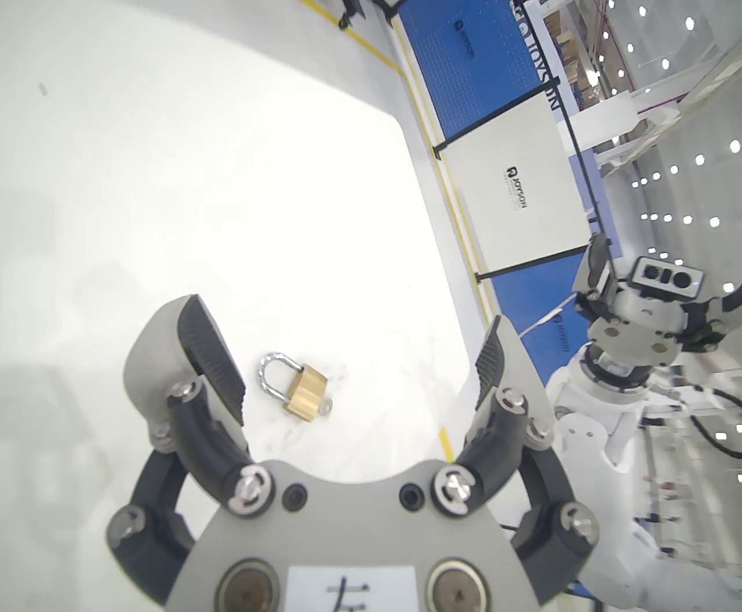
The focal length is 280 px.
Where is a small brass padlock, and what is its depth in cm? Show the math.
Location: (305, 398)
Opposite edges: (283, 403), (308, 365)
Apparent size = sqrt((308 - 283)^2 + (403 - 365)^2) = 45 px
Physical size ≈ 4.1 cm
Distance from the camera = focal length * physical size / apparent size = 280 * 4.1 / 45 = 25.5 cm
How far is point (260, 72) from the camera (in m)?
0.30
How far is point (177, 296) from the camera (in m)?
0.20
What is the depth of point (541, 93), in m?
2.13
